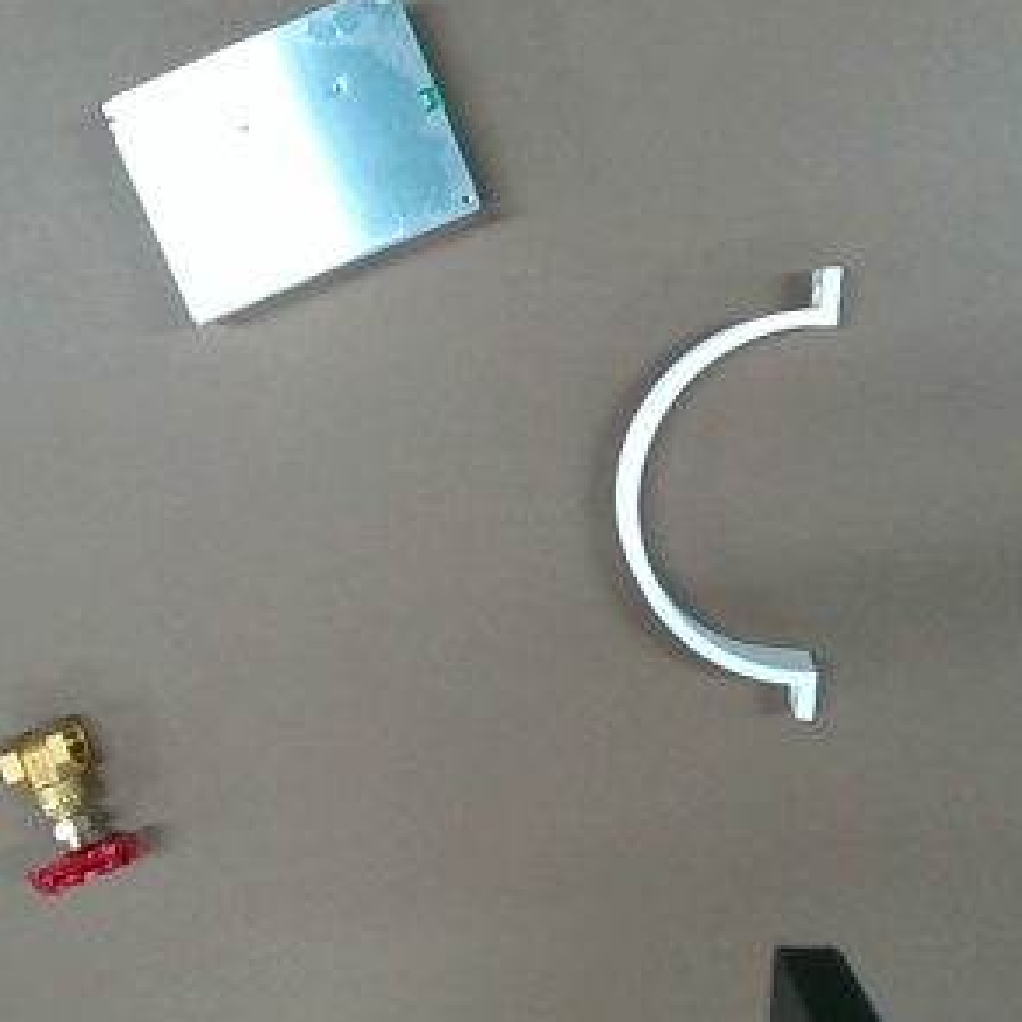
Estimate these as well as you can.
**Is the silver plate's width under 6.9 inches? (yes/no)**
yes

